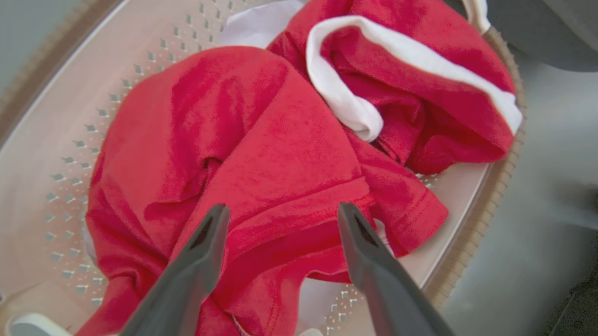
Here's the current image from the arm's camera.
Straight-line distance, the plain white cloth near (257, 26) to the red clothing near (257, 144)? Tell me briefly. ~13.7 centimeters
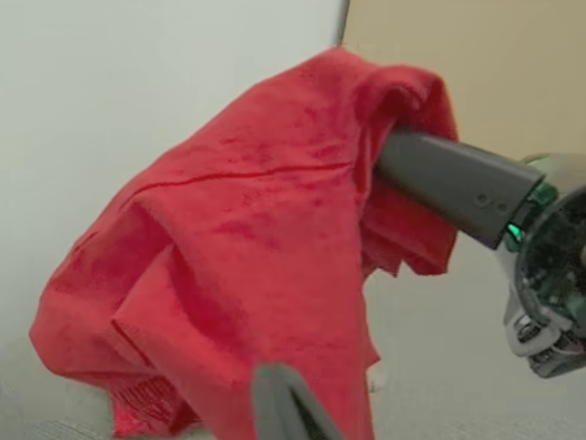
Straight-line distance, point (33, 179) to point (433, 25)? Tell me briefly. ~104.2 centimeters
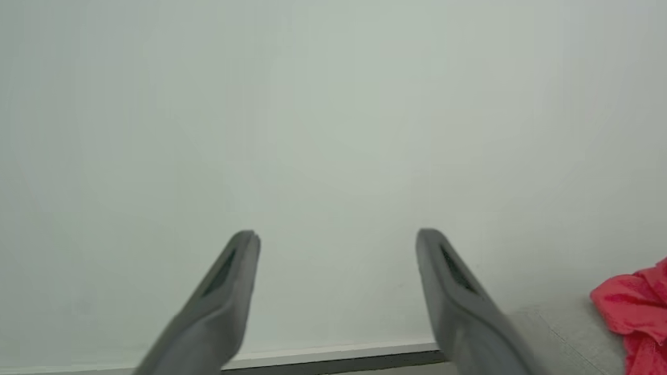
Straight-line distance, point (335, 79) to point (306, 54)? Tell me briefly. ~5.5 centimeters
